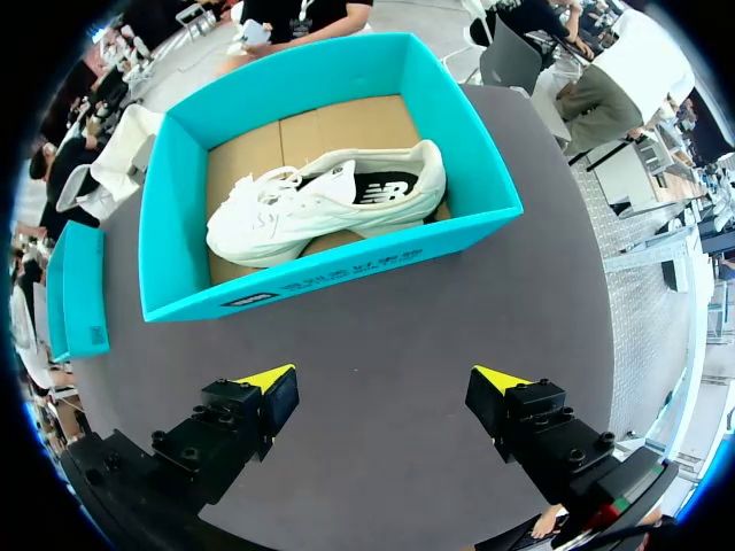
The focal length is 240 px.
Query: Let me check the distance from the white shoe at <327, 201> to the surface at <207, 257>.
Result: Approx. 9.2 in
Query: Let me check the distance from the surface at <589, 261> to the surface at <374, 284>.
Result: Approx. 15.7 in
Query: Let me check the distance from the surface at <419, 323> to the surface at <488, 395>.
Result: Approx. 8.6 in
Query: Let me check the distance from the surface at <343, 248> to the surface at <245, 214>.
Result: Approx. 5.5 in
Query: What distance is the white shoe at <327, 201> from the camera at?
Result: Approx. 7.5 in
